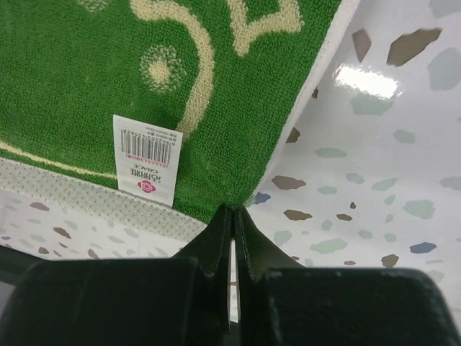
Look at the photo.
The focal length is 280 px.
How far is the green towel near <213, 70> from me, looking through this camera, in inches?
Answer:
Maybe 4.9 in.
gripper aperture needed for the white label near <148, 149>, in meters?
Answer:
0.031 m or so.
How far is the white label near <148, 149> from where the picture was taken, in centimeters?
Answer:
Estimated at 13.0 cm.
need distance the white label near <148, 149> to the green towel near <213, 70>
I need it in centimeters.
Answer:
They're about 4.6 cm apart.
